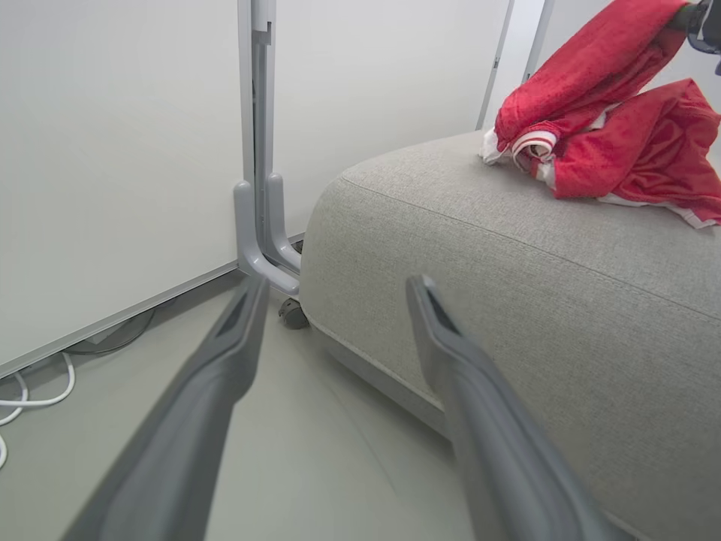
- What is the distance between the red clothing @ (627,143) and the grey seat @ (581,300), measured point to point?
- 164 mm
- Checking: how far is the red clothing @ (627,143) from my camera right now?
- 345 mm
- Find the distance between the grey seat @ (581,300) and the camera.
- 314 mm
